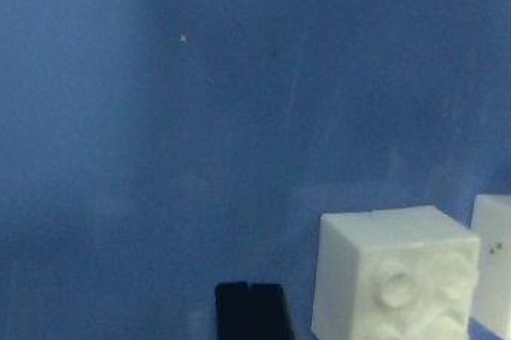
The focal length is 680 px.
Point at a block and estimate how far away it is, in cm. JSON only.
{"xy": [399, 269], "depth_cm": 15.1}
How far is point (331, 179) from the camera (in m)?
0.17
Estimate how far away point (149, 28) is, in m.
0.14
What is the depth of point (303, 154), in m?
0.16
